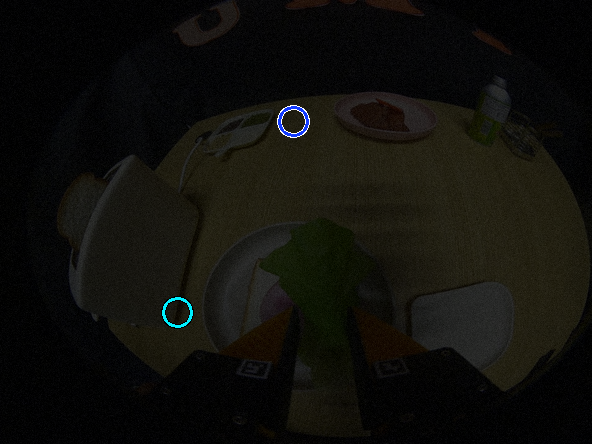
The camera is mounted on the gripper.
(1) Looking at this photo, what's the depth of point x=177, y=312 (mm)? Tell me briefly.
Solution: Its depth is about 231 millimeters.
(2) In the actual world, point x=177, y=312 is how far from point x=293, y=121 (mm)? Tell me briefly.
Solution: ~462 millimeters
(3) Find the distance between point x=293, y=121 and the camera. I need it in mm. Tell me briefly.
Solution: Point x=293, y=121 sits about 395 millimeters away.
